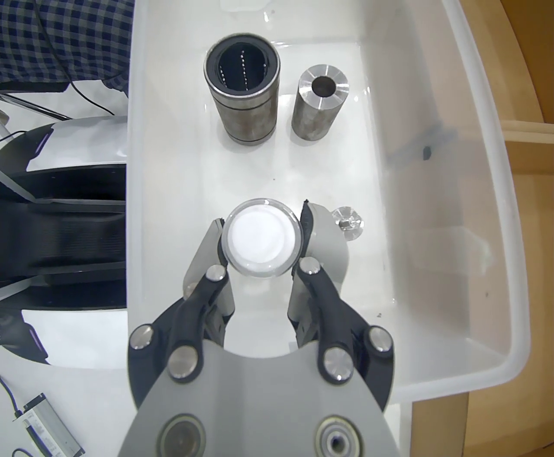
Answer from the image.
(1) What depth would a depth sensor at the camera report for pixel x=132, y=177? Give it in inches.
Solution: 4.1 inches
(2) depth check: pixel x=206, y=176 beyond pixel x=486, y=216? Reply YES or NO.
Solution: YES
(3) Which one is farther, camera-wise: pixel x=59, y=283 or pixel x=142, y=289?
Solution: Pixel x=59, y=283
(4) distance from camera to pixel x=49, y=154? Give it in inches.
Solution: 17.4 inches
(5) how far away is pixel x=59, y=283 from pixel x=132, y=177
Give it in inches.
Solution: 24.8 inches
